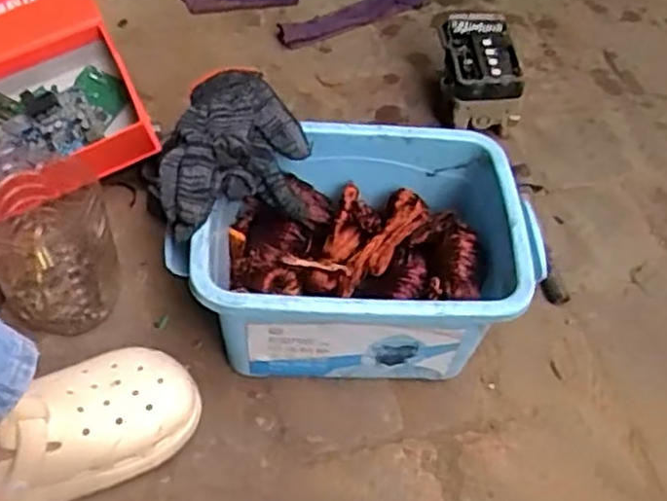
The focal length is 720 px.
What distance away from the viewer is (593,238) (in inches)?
30.05

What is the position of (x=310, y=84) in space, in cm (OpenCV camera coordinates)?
(-2.9, -20.5, 87.9)

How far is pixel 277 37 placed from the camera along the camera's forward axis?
93.7 centimetres

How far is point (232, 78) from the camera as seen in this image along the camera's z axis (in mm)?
650

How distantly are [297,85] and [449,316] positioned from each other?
1.479 ft

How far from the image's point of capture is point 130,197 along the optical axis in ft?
2.501

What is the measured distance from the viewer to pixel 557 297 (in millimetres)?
715

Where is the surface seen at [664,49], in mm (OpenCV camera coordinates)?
(438, -267, 940)

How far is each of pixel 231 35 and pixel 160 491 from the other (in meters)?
0.595

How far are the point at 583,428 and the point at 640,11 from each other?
60.7cm

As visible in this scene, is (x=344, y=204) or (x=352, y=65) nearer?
(x=344, y=204)

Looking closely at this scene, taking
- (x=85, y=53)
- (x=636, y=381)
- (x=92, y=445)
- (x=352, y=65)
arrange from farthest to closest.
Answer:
1. (x=352, y=65)
2. (x=85, y=53)
3. (x=636, y=381)
4. (x=92, y=445)

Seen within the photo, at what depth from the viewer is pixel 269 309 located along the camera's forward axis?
20.78 inches

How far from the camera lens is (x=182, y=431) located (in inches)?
23.15

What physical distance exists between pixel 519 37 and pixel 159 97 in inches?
18.54

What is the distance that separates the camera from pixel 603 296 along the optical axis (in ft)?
2.379

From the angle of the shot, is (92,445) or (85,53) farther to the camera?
(85,53)

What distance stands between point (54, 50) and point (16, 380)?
0.472m

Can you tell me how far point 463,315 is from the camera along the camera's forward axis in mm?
530

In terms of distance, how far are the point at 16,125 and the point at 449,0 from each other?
0.590 meters

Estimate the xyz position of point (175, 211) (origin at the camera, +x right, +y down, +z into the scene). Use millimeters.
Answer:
(-123, -31, 561)

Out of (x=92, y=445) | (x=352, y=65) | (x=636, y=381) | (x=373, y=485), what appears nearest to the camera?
(x=92, y=445)

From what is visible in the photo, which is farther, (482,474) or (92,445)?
(482,474)
